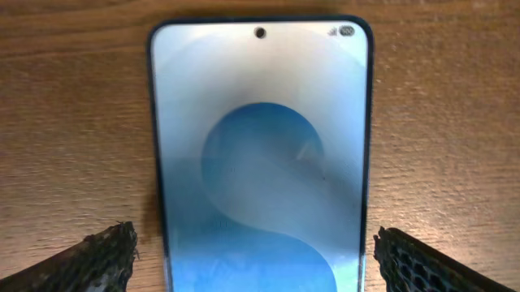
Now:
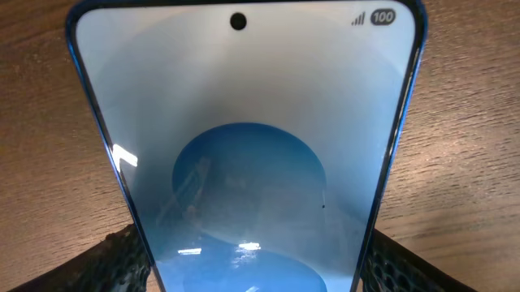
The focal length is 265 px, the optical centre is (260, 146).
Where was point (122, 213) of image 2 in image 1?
hidden
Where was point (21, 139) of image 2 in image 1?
out of view
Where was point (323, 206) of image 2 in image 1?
moved
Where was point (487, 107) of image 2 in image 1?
[498, 217]
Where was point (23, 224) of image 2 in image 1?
out of view
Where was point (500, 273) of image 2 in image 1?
out of view
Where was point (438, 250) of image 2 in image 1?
out of view
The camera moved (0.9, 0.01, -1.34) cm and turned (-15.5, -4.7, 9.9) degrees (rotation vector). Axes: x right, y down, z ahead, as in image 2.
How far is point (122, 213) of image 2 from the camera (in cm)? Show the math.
Match in image 1: hidden, so can't triangulate
Depth by eye ≈ 13.8 cm
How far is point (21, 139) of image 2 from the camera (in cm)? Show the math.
Match in image 1: out of view, so can't triangulate
Depth by eye ≈ 12.1 cm
